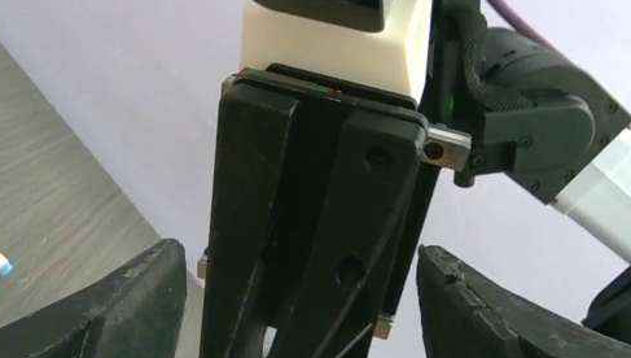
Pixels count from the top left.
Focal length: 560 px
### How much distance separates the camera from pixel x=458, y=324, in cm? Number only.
10.8

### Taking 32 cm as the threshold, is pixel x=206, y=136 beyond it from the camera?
Yep

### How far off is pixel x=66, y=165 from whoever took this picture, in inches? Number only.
23.4

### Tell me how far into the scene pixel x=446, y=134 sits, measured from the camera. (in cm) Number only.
17.0

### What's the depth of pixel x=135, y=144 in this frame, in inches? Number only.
26.6

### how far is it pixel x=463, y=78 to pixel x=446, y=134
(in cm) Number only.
7.4

